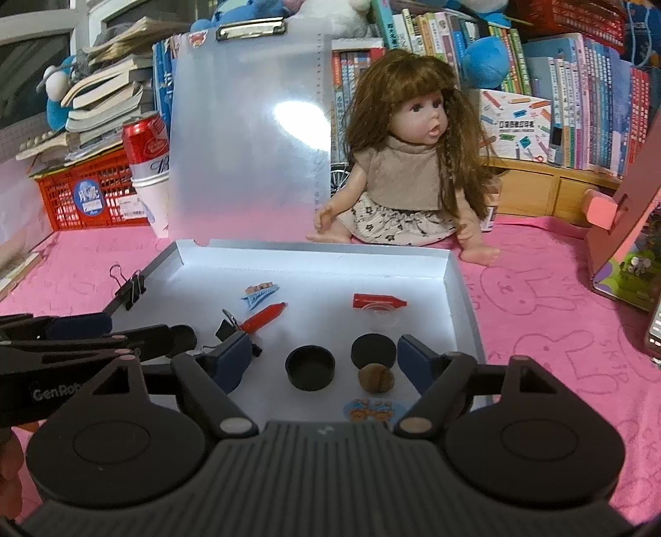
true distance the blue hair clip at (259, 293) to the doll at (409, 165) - 21.1 cm
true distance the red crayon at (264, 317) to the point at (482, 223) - 29.6 cm
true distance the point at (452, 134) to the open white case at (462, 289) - 18.4 cm
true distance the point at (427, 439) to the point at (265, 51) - 44.3 cm
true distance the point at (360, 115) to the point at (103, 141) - 40.4 cm
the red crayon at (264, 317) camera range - 25.0 cm
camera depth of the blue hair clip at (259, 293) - 27.5 cm
